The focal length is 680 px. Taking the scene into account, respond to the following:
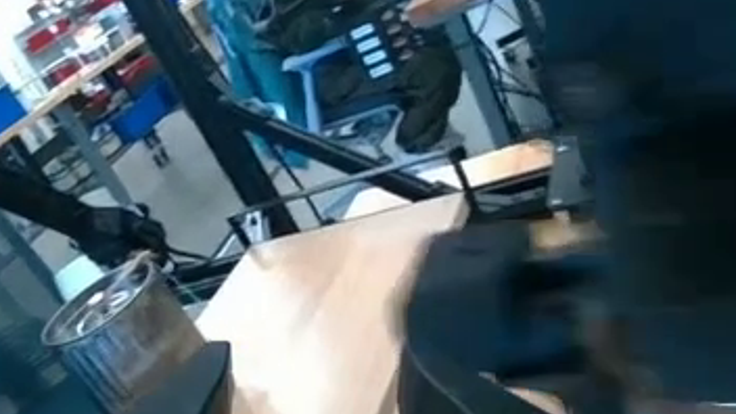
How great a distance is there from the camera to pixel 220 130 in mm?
743

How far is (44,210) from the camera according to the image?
2.773 feet

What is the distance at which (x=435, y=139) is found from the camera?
2.338 metres

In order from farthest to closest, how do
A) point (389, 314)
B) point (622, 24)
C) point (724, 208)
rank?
point (389, 314) → point (724, 208) → point (622, 24)

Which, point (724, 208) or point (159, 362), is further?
point (159, 362)

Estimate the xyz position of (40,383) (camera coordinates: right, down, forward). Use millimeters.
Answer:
(-807, 435, 1548)

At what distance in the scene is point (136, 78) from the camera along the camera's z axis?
497.5 centimetres

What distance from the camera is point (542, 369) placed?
20.7 cm

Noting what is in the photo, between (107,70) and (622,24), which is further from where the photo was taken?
(107,70)

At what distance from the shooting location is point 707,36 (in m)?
0.110

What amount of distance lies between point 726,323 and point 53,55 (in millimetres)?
5238

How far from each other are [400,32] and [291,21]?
0.413 meters

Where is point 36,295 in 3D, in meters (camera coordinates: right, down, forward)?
(-0.778, 0.206, 1.487)

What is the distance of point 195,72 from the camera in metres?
0.715

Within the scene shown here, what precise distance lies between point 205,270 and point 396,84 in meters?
1.391

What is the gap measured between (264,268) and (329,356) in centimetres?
15.8

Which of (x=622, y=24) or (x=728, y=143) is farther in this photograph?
(x=728, y=143)

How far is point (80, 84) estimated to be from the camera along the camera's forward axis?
173.60 inches

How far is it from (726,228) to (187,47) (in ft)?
2.116

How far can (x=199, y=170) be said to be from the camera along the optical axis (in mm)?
4772

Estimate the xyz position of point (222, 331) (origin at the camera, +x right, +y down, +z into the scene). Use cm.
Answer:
(-10.3, 8.8, 46.7)

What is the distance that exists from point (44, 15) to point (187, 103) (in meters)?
4.637

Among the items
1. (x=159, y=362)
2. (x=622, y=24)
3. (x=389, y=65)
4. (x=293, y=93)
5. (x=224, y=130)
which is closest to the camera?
(x=622, y=24)
